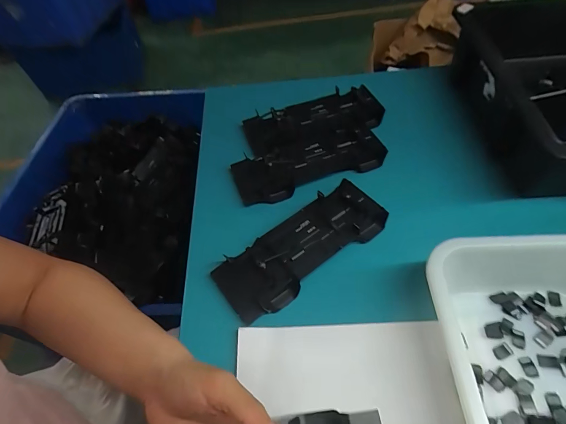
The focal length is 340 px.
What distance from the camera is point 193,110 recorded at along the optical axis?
0.831 m

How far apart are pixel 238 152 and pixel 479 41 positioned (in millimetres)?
385

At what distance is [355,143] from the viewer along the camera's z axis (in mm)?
443

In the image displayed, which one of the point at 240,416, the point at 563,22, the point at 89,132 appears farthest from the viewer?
the point at 89,132

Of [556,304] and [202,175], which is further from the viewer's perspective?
[202,175]

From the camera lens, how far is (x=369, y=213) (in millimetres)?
381

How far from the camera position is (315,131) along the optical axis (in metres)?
0.461

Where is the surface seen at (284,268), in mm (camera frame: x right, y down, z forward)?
(1, 58, 346)

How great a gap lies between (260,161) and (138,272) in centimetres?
29.4

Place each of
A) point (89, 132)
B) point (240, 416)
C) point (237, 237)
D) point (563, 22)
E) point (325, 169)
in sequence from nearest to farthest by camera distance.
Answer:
point (240, 416) → point (237, 237) → point (325, 169) → point (563, 22) → point (89, 132)

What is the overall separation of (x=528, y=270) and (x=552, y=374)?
88 millimetres

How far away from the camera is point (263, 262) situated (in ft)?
1.120

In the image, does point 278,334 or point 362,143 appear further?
point 362,143

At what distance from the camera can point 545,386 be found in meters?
0.282

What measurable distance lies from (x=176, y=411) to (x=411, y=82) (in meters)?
0.567

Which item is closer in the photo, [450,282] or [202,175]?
[450,282]

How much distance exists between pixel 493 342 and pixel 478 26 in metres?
0.420

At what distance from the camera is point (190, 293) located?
1.179 feet

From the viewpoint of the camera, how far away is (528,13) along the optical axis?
485 millimetres

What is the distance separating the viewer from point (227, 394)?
22.7cm

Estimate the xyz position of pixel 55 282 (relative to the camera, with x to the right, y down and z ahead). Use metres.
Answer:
(-0.221, 0.069, 0.328)

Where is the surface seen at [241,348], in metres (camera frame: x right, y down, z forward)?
(-0.039, 0.128, 0.316)

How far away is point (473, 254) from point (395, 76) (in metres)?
0.360
